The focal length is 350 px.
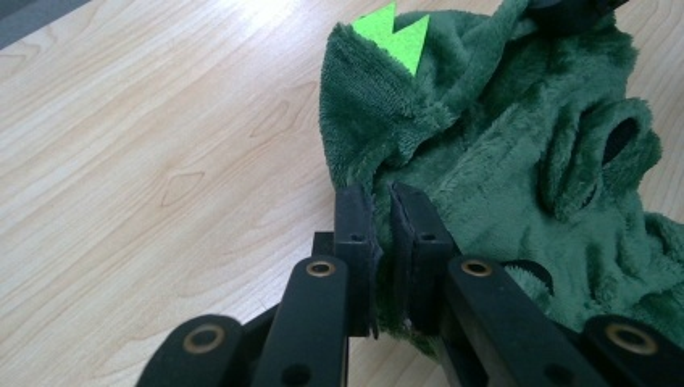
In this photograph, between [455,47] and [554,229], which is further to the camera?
[554,229]

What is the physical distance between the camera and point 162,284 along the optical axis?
0.191m

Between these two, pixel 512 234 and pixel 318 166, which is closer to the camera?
pixel 512 234

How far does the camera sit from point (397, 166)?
0.123 m

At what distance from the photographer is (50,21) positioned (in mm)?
267

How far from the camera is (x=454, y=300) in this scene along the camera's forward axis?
0.068 m

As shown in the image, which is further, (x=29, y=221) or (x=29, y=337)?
(x=29, y=221)

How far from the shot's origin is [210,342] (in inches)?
2.21

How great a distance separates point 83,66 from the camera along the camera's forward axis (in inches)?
9.84

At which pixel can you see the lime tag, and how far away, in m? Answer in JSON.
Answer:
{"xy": [407, 45], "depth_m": 0.122}

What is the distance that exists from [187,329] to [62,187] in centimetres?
21.4

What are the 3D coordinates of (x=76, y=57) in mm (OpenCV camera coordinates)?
(-194, -100, 253)

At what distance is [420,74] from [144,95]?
0.204 m

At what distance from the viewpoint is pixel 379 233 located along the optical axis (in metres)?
0.097

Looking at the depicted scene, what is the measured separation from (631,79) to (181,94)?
1.049 feet

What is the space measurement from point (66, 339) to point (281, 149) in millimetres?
153

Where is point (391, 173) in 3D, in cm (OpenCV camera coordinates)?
(1.7, -0.7, 12.1)

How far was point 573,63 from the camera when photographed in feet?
0.450
